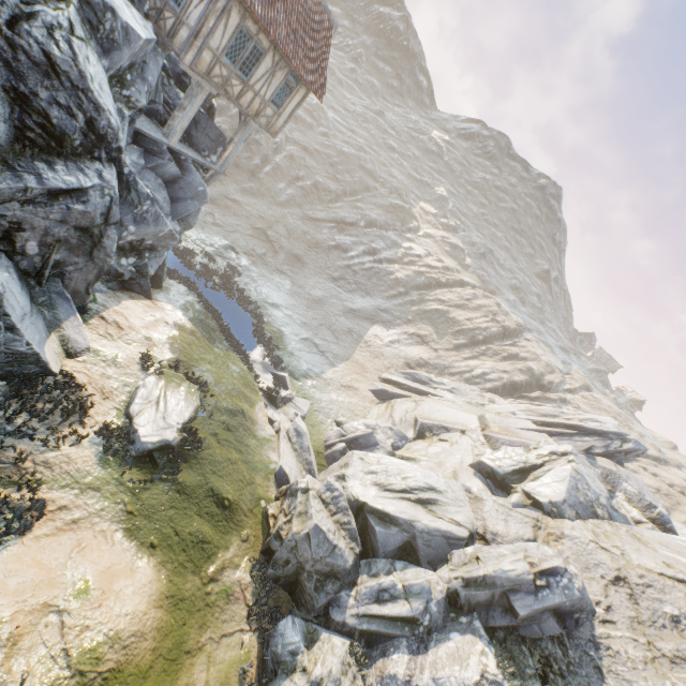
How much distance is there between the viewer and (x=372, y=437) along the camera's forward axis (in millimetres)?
19562

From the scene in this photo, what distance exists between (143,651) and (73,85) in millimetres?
12803

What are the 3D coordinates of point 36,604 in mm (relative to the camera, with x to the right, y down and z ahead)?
(-5618, 4792, 6297)

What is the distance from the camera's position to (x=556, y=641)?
10.3 m

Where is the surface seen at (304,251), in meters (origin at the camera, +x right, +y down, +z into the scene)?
(-3.90, -9.39, 35.16)

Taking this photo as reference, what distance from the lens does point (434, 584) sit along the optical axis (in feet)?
37.4

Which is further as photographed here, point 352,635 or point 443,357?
point 443,357

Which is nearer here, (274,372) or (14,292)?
(14,292)

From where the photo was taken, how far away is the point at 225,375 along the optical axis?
1630cm

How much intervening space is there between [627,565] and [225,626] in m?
13.7

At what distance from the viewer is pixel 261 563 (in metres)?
11.2

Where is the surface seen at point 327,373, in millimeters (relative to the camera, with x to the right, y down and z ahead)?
(-1131, 2224, 24969)

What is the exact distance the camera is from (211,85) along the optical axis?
14.1 m

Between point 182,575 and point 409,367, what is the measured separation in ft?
82.3

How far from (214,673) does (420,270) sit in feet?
135

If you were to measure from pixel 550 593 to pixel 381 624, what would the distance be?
5297 millimetres

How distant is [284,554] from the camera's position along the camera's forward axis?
11.1 meters

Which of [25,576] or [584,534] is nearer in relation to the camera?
[25,576]

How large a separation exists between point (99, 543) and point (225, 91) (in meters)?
16.9

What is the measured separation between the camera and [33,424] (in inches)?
323

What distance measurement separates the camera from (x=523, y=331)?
165 ft

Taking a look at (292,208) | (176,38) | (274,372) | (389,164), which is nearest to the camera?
(176,38)

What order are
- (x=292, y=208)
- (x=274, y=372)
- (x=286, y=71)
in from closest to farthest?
(x=286, y=71) → (x=274, y=372) → (x=292, y=208)
